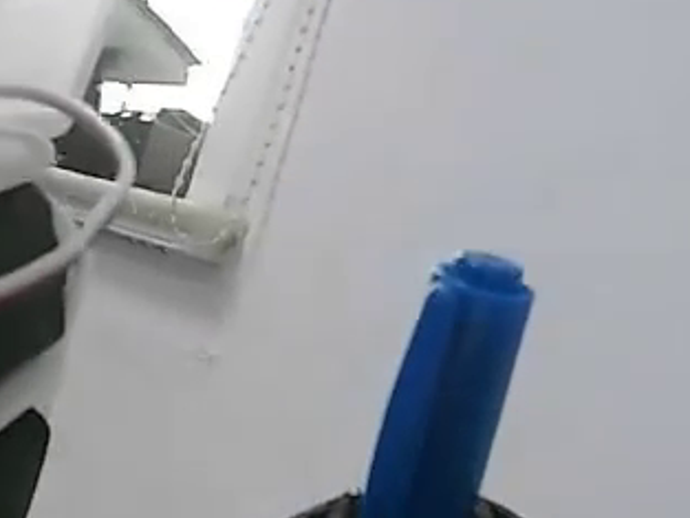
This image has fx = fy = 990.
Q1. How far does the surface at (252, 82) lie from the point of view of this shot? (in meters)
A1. Depth: 0.616 meters.

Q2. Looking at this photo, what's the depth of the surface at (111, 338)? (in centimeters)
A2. About 62.0 centimeters from the camera.

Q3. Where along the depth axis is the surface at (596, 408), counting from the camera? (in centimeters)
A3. 41.9 centimeters from the camera.

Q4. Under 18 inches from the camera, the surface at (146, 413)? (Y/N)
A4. N.

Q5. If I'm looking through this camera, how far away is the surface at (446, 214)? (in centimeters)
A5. 50.1 centimeters, roughly.

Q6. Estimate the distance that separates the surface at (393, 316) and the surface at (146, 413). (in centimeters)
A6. Best guess: 17.1 centimeters.

